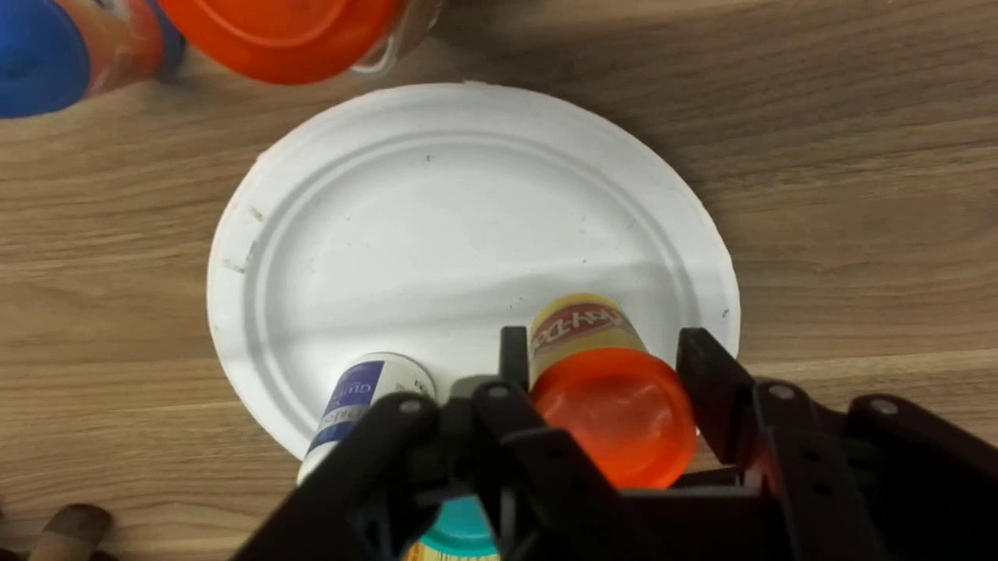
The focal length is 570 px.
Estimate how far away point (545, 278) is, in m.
0.241
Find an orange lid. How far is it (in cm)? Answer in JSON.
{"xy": [608, 394], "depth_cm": 15.5}
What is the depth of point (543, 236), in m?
0.231
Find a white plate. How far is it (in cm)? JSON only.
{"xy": [455, 201], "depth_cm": 22.5}
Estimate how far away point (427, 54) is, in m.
0.200
